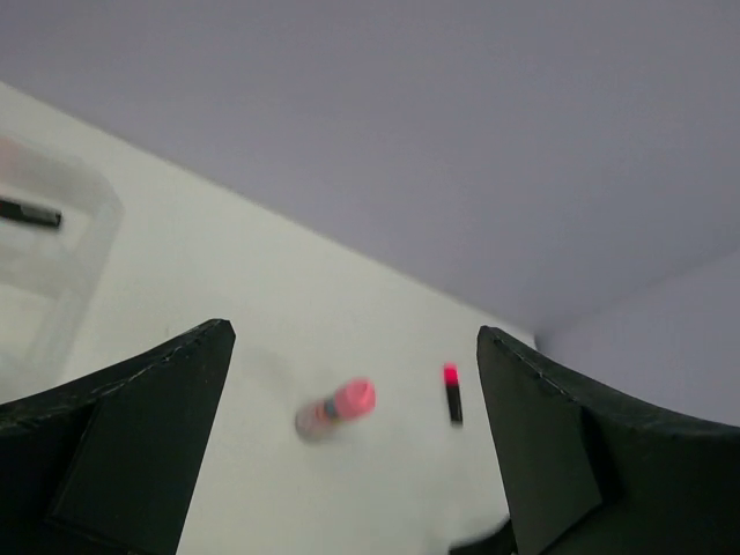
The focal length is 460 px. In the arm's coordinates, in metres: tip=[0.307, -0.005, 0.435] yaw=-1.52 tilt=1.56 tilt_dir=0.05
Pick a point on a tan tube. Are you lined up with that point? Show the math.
Tan tube: pixel (335, 407)
Where the gripper would land if lowered straight down: (79, 524)
Offset right in the image: about 0.203 m
Offset up in the image: about 0.135 m
Image right, in the arm's axes = (cos(yaw), sin(yaw)) = (cos(-1.52), sin(-1.52)) = (0.051, -0.999)
Image up, in the arm's axes = (-sin(yaw), cos(yaw)) = (0.999, 0.051)
Move = offset right * image right + offset up * image up = 0.203 * (0.051, -0.999) + 0.135 * (0.999, 0.051) = (0.145, -0.196) m
Target = tip + move = (0.307, -0.005) + (0.145, -0.196) = (0.452, -0.201) m
Distance to move = sqrt(0.145^2 + (-0.196)^2) = 0.244 m
Lined up (within 0.02 m)? 0.244 >= 0.02, so no
